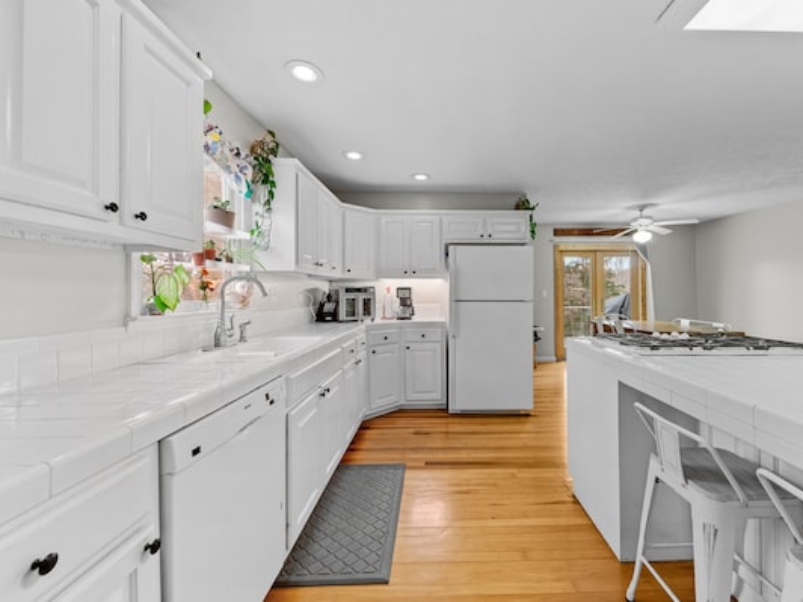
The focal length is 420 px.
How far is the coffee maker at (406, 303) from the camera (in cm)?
460.9
